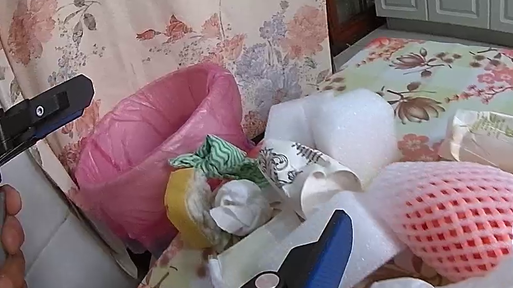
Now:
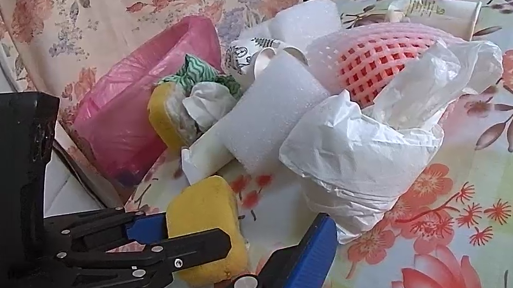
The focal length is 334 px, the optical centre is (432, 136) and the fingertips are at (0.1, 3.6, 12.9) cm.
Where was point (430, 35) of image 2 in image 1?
out of view
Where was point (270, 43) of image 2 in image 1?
[316, 158]
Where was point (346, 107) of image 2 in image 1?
out of view
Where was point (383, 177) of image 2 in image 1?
out of view
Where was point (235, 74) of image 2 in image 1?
[273, 187]
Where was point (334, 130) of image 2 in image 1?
out of view
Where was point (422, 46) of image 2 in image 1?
[508, 212]
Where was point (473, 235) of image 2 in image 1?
out of view
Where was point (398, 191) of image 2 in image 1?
out of view
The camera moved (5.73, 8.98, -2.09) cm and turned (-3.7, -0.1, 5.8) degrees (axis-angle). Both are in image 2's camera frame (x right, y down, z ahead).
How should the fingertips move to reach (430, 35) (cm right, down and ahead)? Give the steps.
Same point in image 1: out of view, so can't triangulate
Estimated depth ~ 22.9 cm
Right of the camera ~ -0.1 cm
Down from the camera ~ -7.1 cm
From the fingertips = (right, down, depth) - fingertips = (-0.1, -7.1, 22.9) - (0.1, 3.6, 12.9) = (-0.2, -10.7, 10.0) cm
Would closing now pinch that exact spot? no
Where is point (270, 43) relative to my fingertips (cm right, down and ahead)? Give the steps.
Same point in image 1: (316, 158)
Lens distortion: too large to triangulate
Estimated depth ~ 25.8 cm
Right of the camera ~ -14.1 cm
Down from the camera ~ -8.1 cm
From the fingertips = (right, down, depth) - fingertips = (-14.1, -8.1, 25.8) - (0.1, 3.6, 12.9) = (-14.2, -11.7, 12.9) cm
Would closing now pinch that exact spot? no
